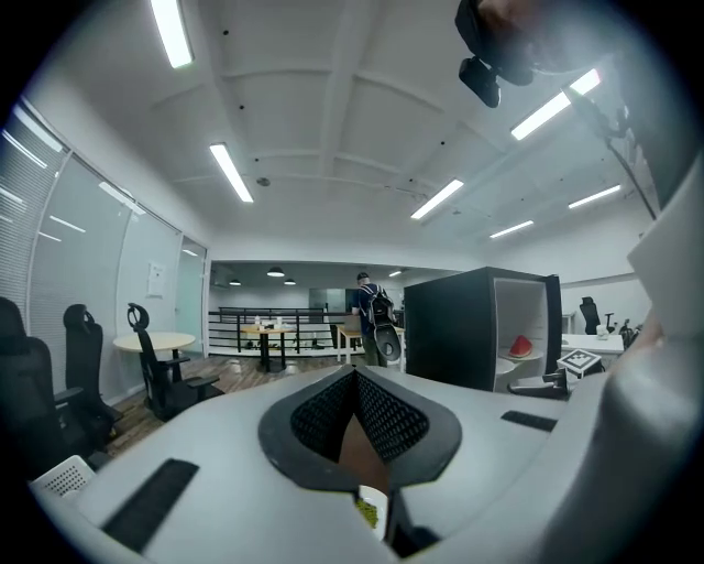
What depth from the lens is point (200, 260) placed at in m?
2.76

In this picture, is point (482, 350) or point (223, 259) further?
point (223, 259)

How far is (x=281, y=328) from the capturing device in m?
2.66

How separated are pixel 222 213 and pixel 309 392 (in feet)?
14.48

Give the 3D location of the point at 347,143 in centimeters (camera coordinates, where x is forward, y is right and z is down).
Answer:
(224.3, -7.2, -230.4)

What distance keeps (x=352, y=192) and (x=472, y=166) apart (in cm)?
245.1

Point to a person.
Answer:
[370,306]

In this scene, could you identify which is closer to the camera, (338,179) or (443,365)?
(443,365)

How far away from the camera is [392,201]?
3.52 meters

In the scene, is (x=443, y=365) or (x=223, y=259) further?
(x=223, y=259)

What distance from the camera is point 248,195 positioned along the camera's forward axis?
85.99 inches

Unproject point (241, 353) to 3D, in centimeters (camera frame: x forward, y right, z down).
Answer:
(311.1, -242.7, 153.0)

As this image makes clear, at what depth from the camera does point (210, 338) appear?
300.2 centimetres

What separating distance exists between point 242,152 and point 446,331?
352.6 centimetres

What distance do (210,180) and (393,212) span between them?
396.6 cm

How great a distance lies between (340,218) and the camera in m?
3.63

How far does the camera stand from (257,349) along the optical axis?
3373 mm

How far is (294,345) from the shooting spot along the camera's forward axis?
3732mm
